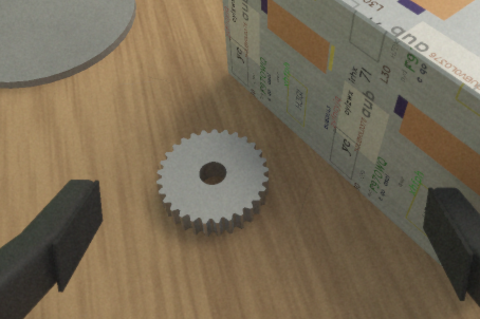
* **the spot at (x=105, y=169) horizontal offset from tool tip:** 6.1 cm left
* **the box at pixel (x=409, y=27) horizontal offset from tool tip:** 3.9 cm right
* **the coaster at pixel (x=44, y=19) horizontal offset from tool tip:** 10.6 cm left
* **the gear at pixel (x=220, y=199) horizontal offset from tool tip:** 1.5 cm left
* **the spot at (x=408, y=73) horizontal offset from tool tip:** 3.9 cm right
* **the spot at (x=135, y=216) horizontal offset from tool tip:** 4.6 cm left
